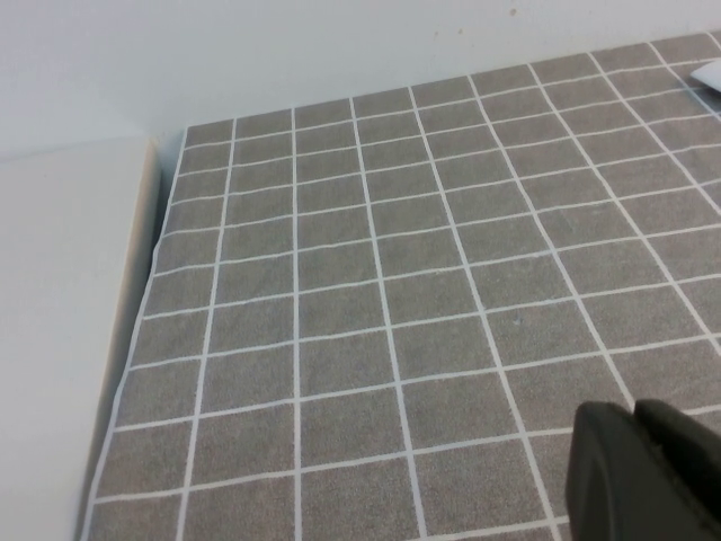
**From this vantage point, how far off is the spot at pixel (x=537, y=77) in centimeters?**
Depth: 57.9 centimeters.

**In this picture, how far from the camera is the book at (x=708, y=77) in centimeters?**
It's about 51.8 centimeters away.

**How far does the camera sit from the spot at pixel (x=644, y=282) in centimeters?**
The depth is 36.8 centimeters.

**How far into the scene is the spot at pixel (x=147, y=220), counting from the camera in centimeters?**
Looks like 51.8 centimeters.

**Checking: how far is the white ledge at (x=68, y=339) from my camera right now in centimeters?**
40.1 centimeters.

